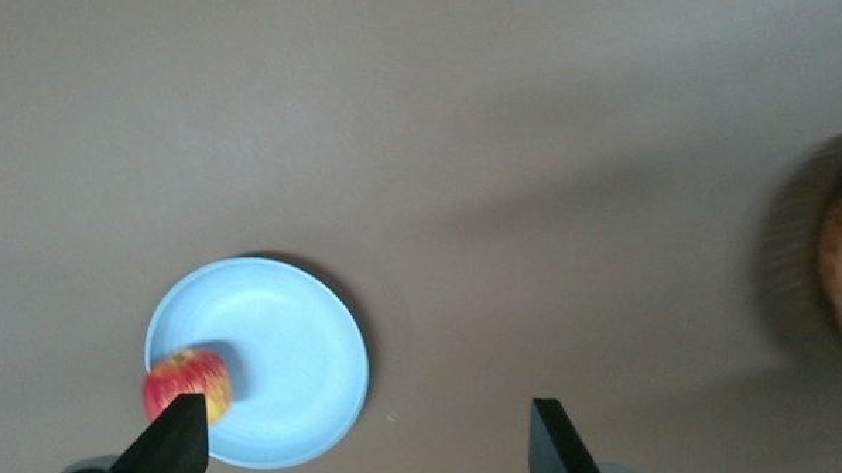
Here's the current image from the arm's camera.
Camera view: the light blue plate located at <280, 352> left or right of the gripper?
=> left
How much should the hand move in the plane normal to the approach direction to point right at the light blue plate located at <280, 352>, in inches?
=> left by 4.1, down by 3.4
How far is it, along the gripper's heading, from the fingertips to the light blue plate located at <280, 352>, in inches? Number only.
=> 13.3
